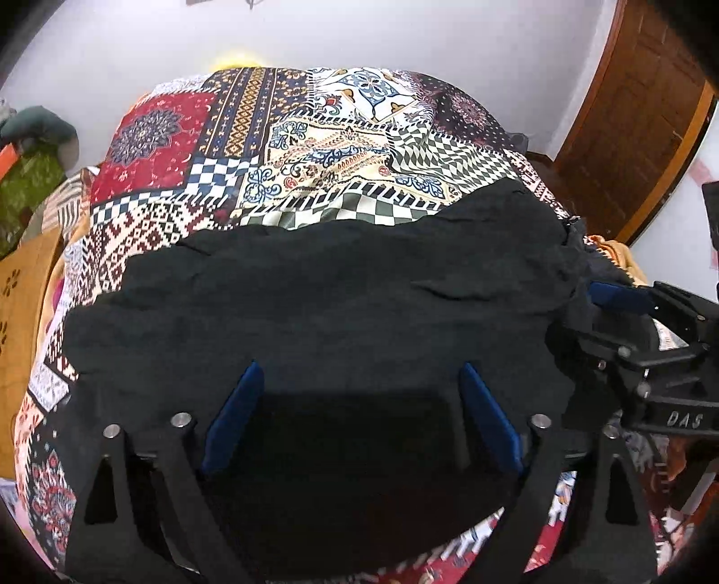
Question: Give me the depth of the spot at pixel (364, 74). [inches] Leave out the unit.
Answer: 14.8

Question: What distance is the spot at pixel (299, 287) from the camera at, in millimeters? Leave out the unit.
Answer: 140

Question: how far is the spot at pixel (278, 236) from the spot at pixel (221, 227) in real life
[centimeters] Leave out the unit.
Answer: 10.9

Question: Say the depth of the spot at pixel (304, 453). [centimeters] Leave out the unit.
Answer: 9.4

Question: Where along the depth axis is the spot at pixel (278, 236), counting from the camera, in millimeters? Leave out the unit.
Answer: 156

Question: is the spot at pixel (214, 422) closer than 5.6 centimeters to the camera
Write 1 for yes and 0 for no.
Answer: 0

